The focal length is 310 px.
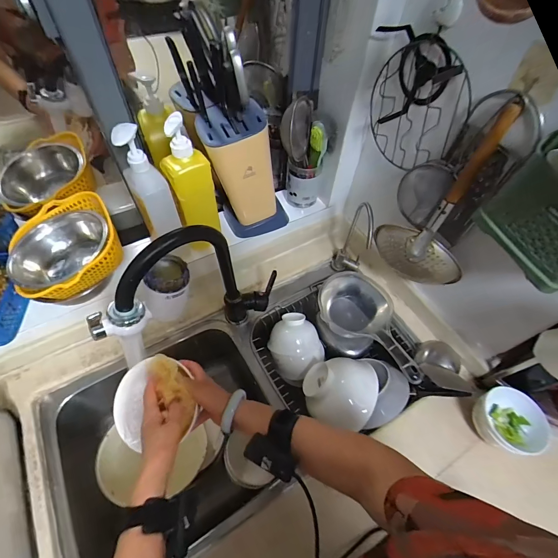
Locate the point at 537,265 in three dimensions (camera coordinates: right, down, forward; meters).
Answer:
(0.338, -0.018, 0.405)

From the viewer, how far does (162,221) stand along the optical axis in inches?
22.16

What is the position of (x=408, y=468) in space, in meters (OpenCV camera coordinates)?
(0.163, 0.238, 0.390)

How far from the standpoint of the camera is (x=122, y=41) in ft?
3.075

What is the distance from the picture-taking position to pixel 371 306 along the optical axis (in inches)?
28.60

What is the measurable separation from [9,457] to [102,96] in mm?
596

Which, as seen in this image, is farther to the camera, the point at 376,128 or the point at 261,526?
the point at 376,128

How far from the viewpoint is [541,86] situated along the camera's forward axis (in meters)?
0.385

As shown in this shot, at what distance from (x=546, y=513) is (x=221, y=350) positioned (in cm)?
79.5

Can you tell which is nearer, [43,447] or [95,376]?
[43,447]

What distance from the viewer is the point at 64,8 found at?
38.9 centimetres

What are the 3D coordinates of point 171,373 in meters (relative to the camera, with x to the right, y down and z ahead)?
(-0.178, 0.156, 0.510)

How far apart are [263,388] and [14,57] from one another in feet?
4.318

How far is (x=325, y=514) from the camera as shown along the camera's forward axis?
58.0 cm

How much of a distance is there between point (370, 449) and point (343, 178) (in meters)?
0.582

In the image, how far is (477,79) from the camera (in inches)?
17.25

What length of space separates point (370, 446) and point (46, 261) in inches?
24.89

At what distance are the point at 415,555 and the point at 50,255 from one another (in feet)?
2.245

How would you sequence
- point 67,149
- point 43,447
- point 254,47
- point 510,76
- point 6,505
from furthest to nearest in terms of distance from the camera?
point 254,47 → point 67,149 → point 43,447 → point 6,505 → point 510,76

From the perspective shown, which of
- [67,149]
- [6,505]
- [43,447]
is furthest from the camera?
[67,149]

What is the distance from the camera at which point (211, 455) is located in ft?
2.144

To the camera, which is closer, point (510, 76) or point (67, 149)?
point (510, 76)

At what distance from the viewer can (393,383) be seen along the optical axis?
2.000 feet
